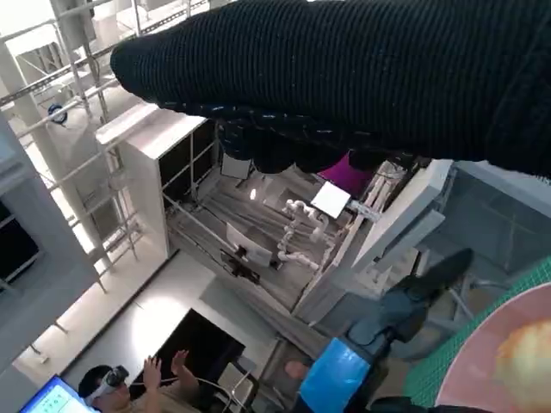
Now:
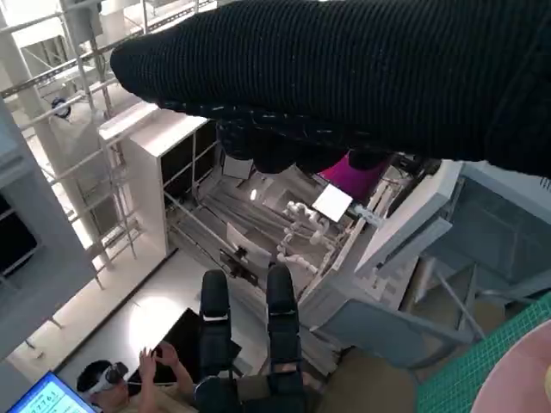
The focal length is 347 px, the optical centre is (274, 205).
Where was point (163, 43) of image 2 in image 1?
on the gripper
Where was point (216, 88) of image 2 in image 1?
on the gripper
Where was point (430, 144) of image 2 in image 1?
on the gripper
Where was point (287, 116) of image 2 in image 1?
on the gripper
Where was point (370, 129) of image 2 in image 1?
on the gripper
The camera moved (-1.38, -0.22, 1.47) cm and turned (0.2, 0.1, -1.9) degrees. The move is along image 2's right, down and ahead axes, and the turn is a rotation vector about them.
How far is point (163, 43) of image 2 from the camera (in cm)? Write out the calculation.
In image 1: it moves with the camera, so can't triangulate
Estimated depth ≈ 7.6 cm
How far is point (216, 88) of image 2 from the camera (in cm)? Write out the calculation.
In image 1: it moves with the camera, so can't triangulate
Estimated depth ≈ 7.2 cm
